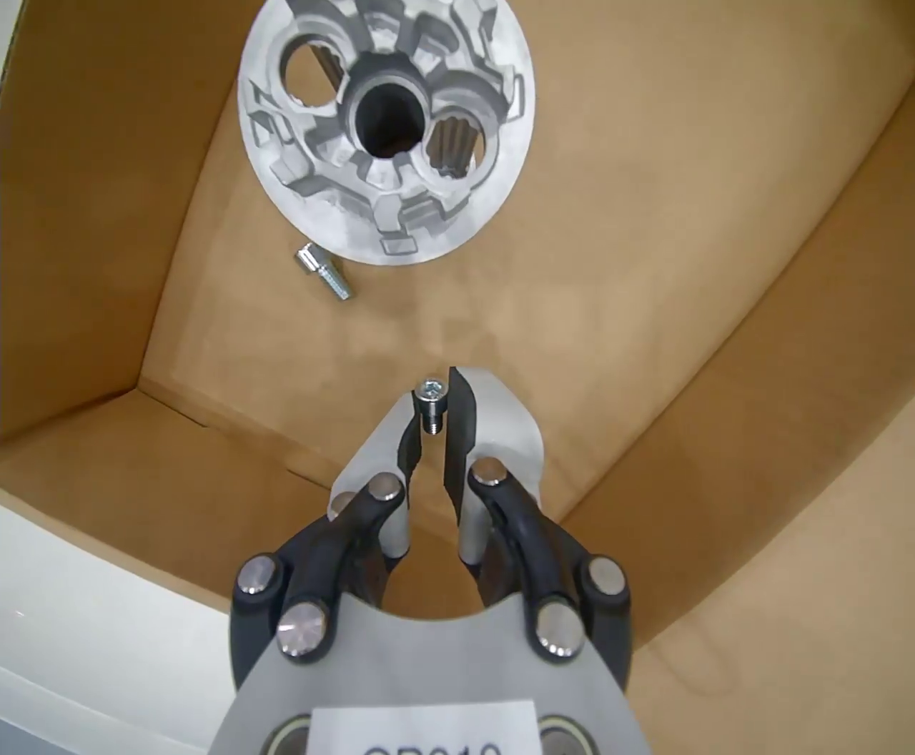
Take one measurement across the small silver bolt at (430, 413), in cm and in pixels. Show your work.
Physical span ≈ 2.0 cm
Edge pixels: (430, 377), (430, 435)
Span in pixels = 435 - 377 = 58 px
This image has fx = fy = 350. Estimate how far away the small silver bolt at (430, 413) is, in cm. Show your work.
Depth = focal length · physical span / span in pixels = 350 · 2.0 / 58 = 12.1 cm
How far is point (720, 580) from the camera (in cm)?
9.9
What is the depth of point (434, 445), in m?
0.160
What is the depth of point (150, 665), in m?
0.225
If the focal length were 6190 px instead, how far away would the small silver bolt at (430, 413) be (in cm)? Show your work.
Depth = focal length · physical span / span in pixels = 6190 · 2.0 / 58 = 213.4 cm
